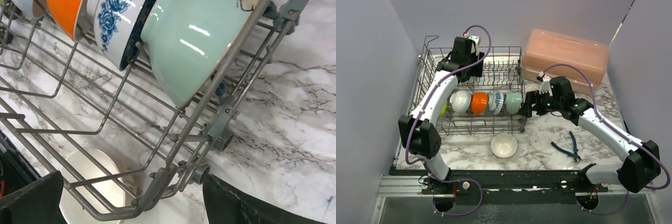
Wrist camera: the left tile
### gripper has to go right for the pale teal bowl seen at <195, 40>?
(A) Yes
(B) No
A

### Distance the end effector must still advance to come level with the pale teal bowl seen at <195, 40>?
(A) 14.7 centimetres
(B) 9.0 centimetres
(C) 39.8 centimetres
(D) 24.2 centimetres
B

